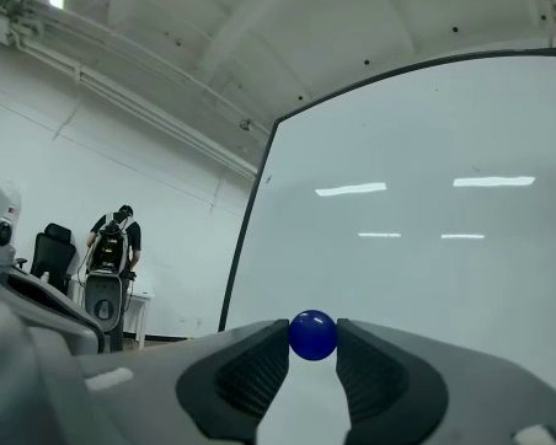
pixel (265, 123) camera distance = 119.0 inches
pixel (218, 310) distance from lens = 107.6 inches
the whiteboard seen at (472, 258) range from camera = 4.6 inches
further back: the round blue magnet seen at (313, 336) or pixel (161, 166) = pixel (161, 166)
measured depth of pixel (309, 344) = 3.9 inches
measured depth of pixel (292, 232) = 12.1 inches
